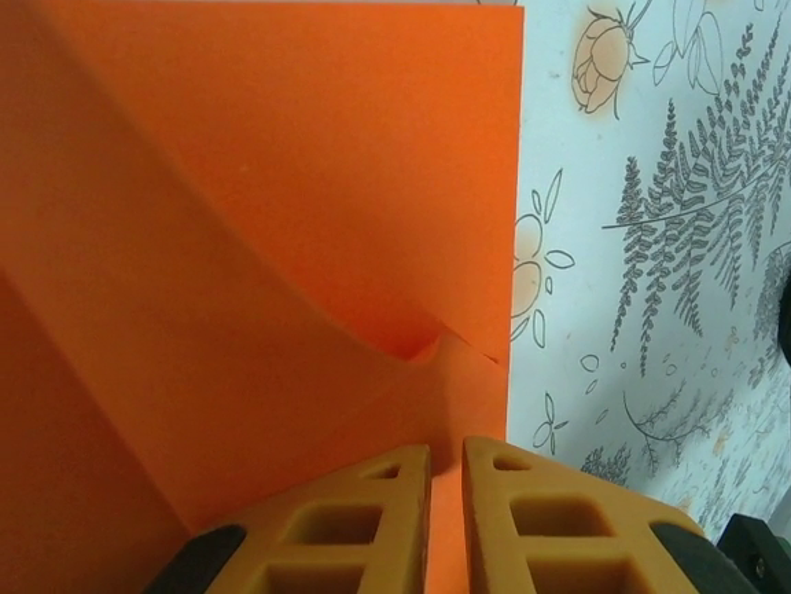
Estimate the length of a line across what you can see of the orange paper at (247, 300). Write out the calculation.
Real span ≈ 6.0 cm
Endpoints: (237, 506), (263, 3)
Span in the image = √((263 − 237)² + (506 − 3)²) = 504 px
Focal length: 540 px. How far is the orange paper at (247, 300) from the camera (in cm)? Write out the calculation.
Distance = focal length × real span / span in the image = 540 × 6.0 / 504 = 6.4 cm
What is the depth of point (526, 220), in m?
0.096
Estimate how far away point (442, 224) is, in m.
0.080
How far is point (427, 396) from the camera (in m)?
0.088
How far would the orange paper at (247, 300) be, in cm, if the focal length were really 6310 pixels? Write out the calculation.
Distance = focal length × real span / span in the image = 6310 × 6.0 / 504 = 75.1 cm
